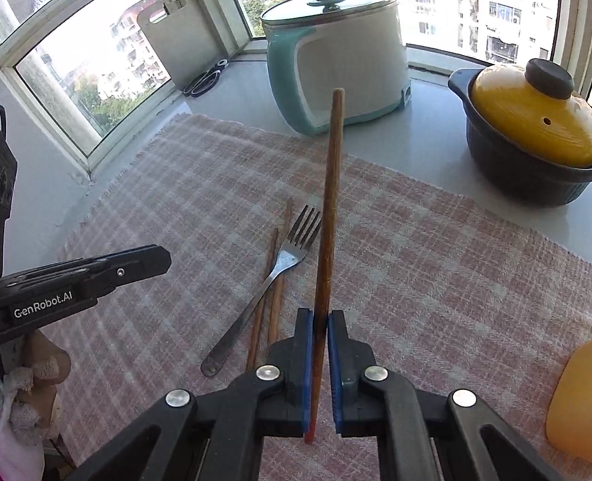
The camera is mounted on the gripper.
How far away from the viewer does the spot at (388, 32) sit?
About 0.238 meters
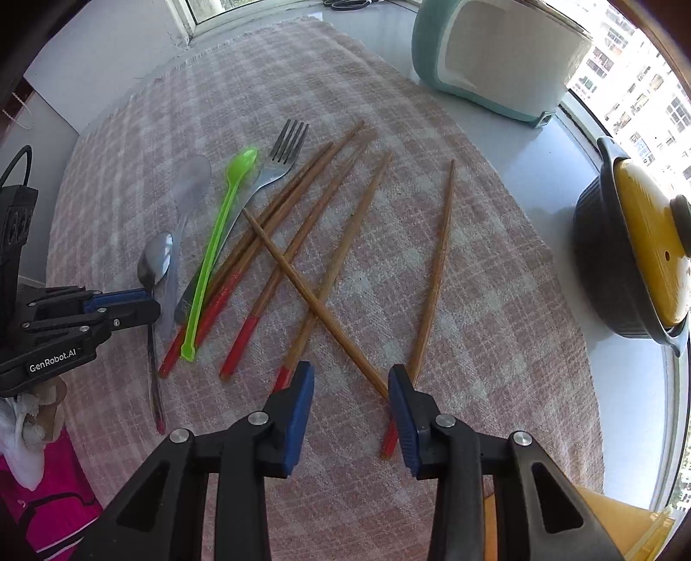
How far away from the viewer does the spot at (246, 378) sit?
About 0.158 meters
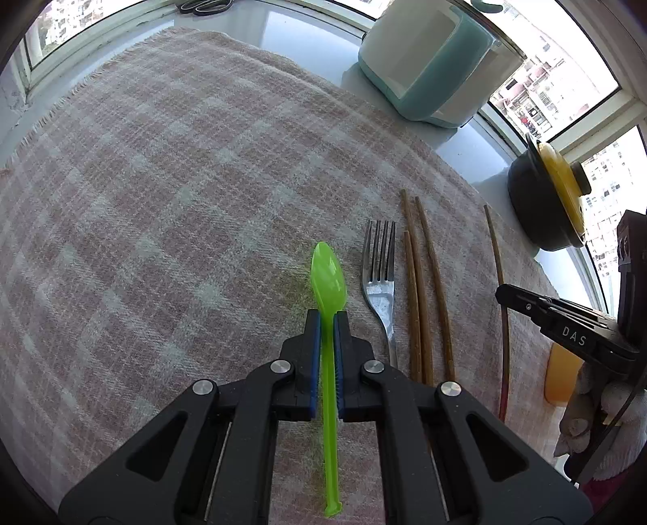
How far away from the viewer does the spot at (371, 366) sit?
About 0.079 meters
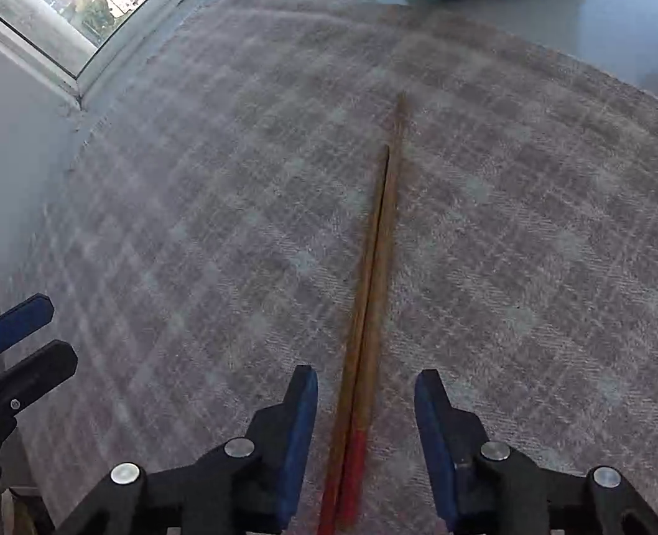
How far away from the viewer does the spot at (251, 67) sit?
About 0.272 meters
